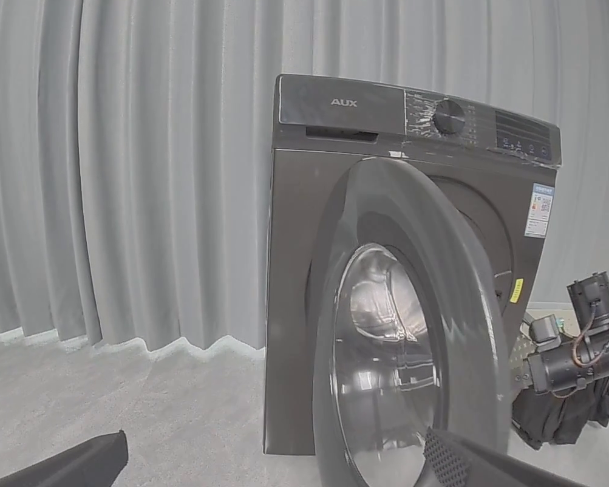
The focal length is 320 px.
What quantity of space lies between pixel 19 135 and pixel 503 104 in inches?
72.55

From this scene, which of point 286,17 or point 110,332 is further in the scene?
point 110,332

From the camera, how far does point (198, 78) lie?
3.012 ft

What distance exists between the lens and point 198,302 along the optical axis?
1.101 metres

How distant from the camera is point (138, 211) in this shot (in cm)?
97.4

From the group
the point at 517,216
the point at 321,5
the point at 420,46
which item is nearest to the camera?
the point at 517,216

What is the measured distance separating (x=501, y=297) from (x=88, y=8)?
1454 mm

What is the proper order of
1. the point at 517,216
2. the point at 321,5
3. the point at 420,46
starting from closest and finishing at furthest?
the point at 517,216, the point at 321,5, the point at 420,46

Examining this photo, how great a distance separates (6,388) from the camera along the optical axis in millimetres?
725

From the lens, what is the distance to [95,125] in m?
0.886

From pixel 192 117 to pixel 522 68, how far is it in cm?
126.7

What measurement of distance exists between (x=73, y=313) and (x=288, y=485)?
102.2 cm

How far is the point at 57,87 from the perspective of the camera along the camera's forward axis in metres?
0.824

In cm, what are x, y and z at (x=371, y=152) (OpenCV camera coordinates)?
(11.4, -15.6, 53.2)

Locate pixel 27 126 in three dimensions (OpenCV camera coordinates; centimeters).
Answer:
(-96.7, -45.1, 84.6)

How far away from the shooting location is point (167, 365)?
1.026 metres

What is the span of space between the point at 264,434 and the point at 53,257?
97.7 cm

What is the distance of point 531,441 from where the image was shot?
72.0 cm

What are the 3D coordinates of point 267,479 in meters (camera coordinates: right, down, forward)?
(-0.077, 0.561, 0.627)

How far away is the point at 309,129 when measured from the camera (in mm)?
516

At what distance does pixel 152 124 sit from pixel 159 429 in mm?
954
